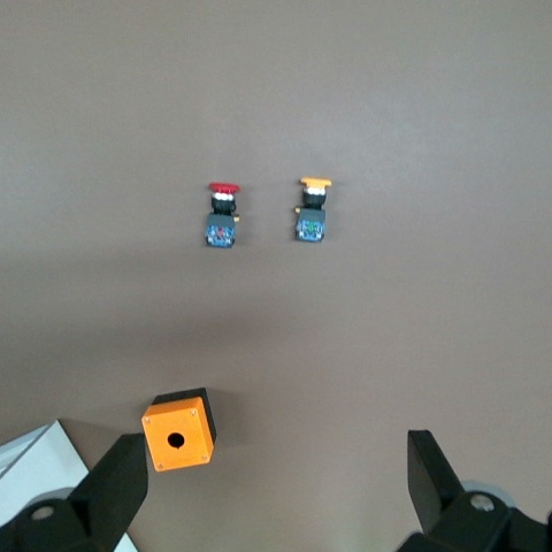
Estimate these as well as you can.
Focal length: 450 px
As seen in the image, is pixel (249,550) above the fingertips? no
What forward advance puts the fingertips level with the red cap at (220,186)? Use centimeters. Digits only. 39.7
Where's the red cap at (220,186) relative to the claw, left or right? left
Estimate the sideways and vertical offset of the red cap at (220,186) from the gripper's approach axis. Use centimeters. left 9.0 and up 12.6
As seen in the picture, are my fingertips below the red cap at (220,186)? yes
